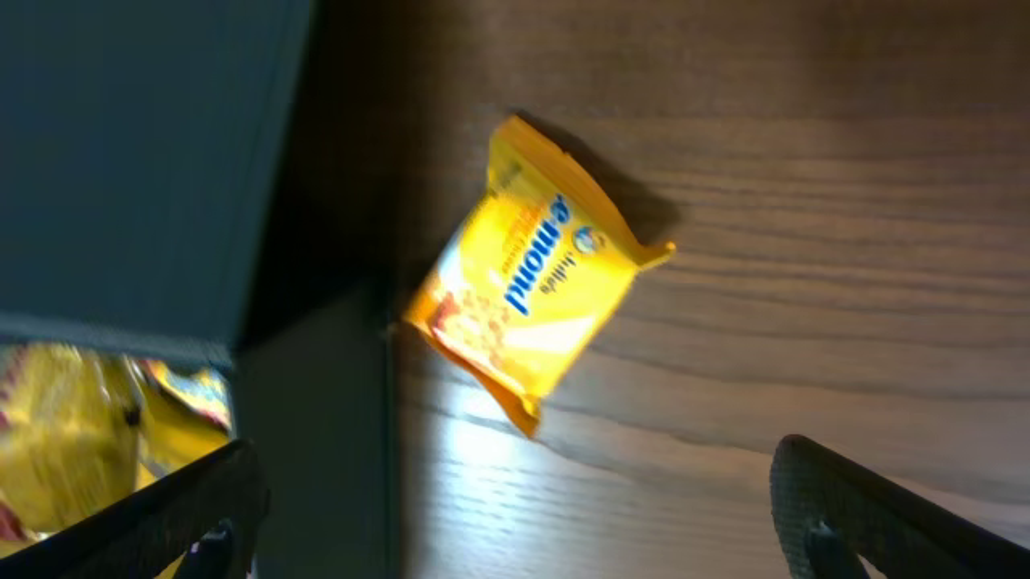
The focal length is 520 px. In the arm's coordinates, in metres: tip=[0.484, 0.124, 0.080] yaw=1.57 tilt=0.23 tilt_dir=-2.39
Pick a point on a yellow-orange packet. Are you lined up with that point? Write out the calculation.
Yellow-orange packet: at (520, 295)
Spot straight below the gripper: (544, 348)
Offset right in the image ≈ -0.007 m
Offset up in the image ≈ 0.017 m
Image right, in the arm's axes = (cos(yaw), sin(yaw)) = (cos(1.57), sin(1.57)) = (0.001, 1.000)
Image up, in the arm's axes = (-sin(yaw), cos(yaw)) = (-1.000, 0.001)
Move = offset right · image right + offset up · image up = -0.007 · (0.001, 1.000) + 0.017 · (-1.000, 0.001) = (-0.017, -0.007) m
New position = tip + move = (0.484, 0.124) + (-0.017, -0.007) = (0.467, 0.117) m
Distance to move = √((-0.017)² + (-0.007)²) = 0.018 m
Lined up (within 0.02 m)? 0.018 < 0.02, so yes
